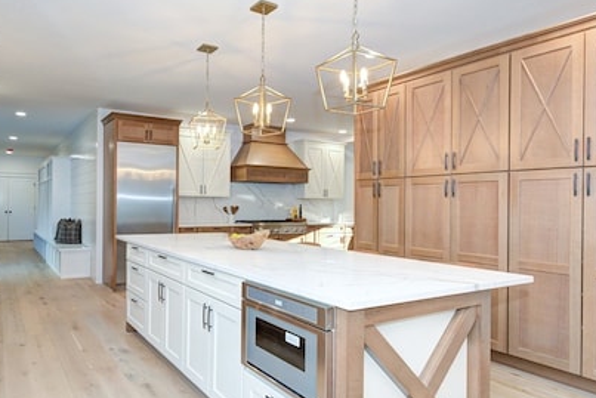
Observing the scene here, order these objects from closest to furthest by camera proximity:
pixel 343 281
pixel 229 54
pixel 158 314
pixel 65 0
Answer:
pixel 343 281 → pixel 65 0 → pixel 158 314 → pixel 229 54

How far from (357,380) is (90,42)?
10.5 ft

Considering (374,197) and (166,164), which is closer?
(374,197)

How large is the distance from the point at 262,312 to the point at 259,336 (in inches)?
5.0

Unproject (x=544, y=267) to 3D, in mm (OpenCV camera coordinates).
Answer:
(1741, 477, 3441)

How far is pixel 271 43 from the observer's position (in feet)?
11.7

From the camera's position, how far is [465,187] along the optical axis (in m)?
3.88

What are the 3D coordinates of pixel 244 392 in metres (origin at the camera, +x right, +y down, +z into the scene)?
(-0.28, 0.97, 2.22)

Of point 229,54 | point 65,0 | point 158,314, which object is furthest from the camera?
point 229,54

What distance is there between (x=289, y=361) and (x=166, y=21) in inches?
96.9

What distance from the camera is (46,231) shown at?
27.7 ft

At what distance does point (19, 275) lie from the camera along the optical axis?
6.38 m

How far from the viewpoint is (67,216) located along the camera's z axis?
8065mm

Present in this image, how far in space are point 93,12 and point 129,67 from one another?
1.26m

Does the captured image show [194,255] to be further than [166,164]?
No

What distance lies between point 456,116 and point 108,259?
465 cm

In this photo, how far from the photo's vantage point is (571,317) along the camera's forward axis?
331cm

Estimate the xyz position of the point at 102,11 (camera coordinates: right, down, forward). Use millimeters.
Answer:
(-1356, -1305, 2799)

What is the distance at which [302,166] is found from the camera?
7858mm

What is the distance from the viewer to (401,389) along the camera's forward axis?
6.30ft

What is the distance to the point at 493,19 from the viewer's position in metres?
3.25

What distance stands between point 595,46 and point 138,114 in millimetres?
5071

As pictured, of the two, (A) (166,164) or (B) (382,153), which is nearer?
(B) (382,153)
